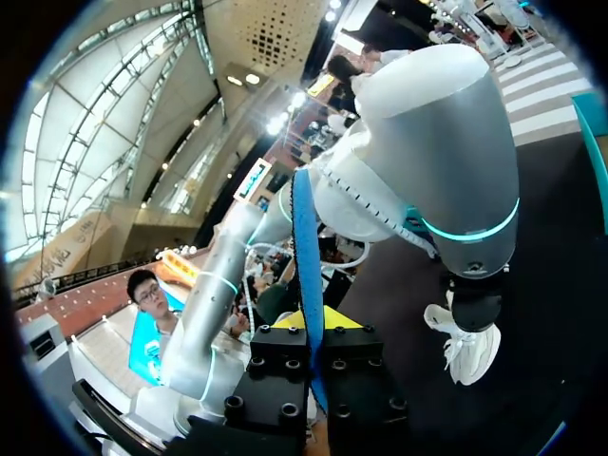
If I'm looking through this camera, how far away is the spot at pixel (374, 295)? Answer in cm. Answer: Close to 75.6 centimeters.
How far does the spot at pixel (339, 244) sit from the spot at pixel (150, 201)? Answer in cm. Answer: Approximately 569.3 centimeters.
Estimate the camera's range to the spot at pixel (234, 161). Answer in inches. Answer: Estimated at 244.4 inches.
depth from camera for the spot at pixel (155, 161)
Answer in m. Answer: Maybe 3.981 meters.
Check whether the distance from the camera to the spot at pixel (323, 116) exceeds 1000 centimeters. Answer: No.
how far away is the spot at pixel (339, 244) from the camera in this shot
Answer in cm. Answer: 264.6 centimeters or so.
